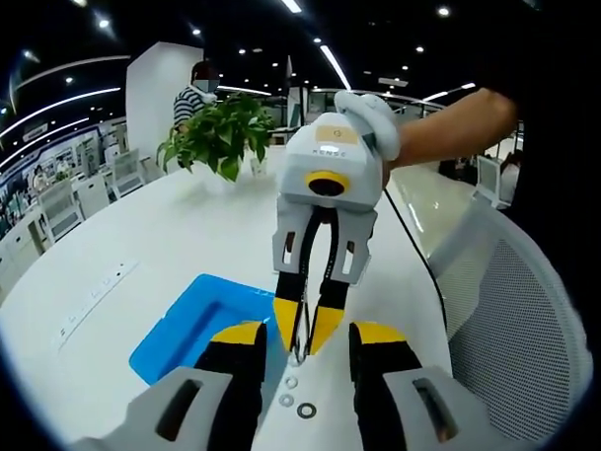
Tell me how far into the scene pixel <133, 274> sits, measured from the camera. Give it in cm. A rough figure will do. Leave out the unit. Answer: 31
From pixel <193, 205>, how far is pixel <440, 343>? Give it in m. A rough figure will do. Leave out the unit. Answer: 0.70
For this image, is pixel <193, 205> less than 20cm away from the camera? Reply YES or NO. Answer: NO
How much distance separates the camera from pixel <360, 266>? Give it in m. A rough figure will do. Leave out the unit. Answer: 0.16
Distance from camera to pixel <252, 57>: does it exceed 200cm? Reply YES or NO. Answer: YES
